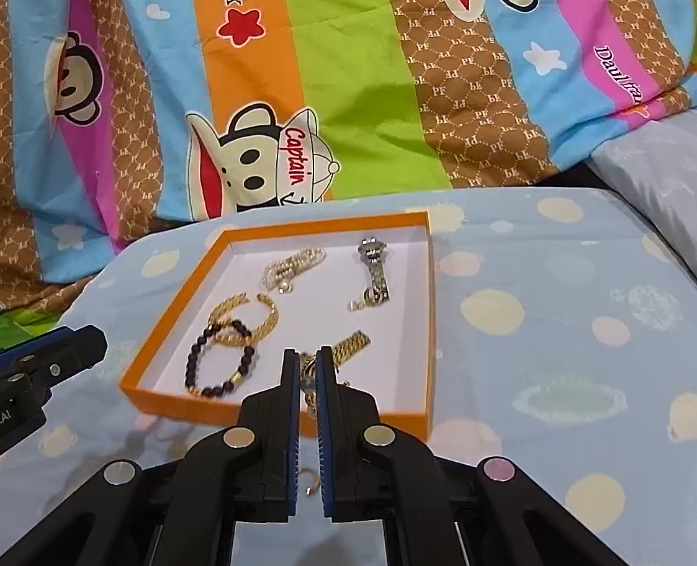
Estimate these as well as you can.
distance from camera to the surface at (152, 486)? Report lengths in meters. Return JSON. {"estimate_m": 0.062}
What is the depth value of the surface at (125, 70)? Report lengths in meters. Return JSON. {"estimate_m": 0.499}
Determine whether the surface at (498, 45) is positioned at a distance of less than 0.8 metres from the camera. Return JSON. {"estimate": true}
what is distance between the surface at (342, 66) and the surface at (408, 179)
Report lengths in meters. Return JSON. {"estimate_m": 0.178}
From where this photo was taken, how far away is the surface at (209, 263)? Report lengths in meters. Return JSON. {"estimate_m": 0.354}
